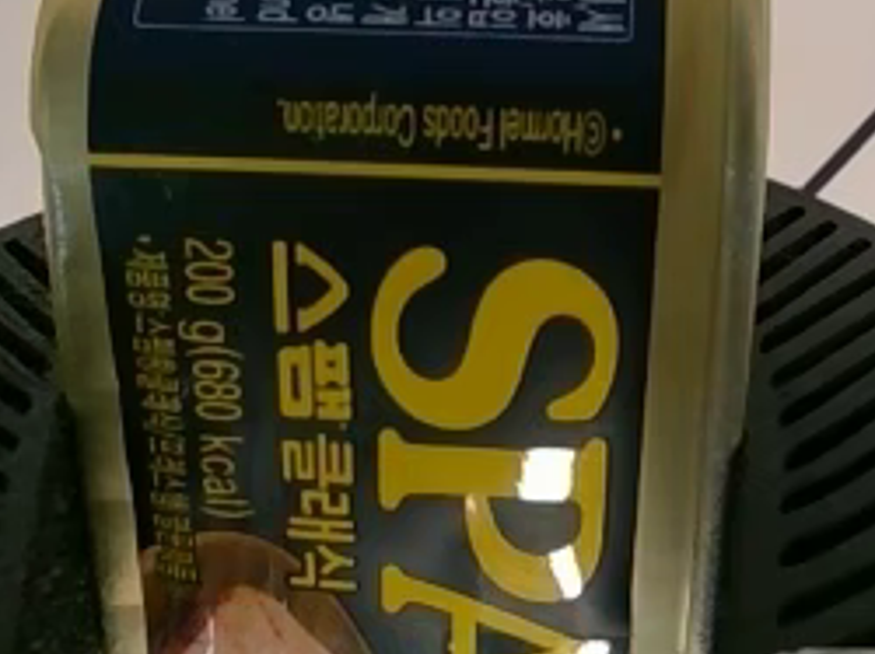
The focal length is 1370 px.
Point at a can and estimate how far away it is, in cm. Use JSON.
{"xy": [390, 428], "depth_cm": 9.7}
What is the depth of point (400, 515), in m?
0.100
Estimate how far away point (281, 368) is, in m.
0.096
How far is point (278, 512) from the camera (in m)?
0.100
